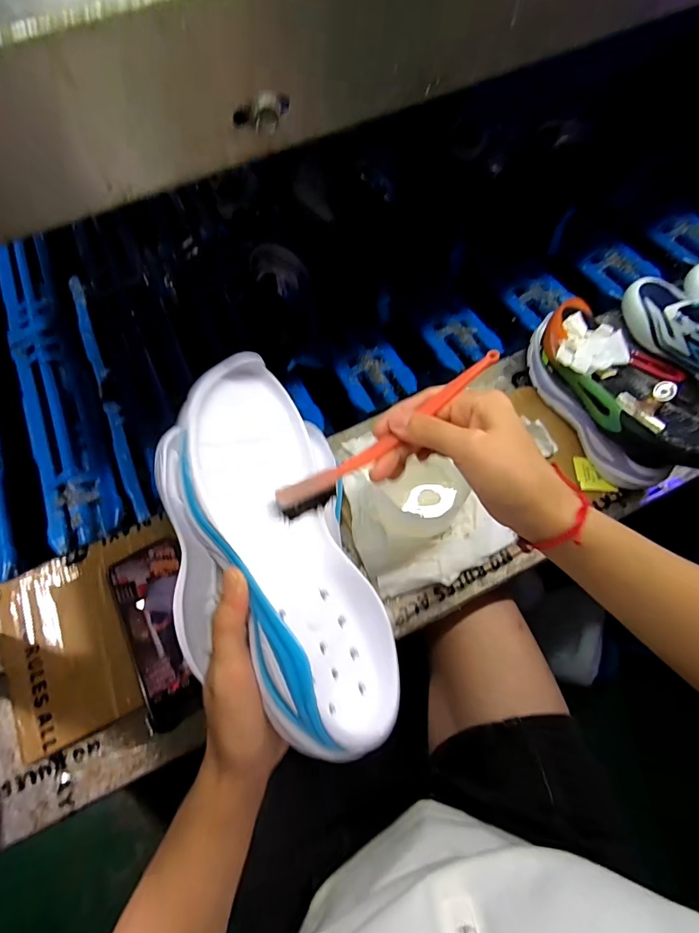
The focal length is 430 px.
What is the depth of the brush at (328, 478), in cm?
27.9
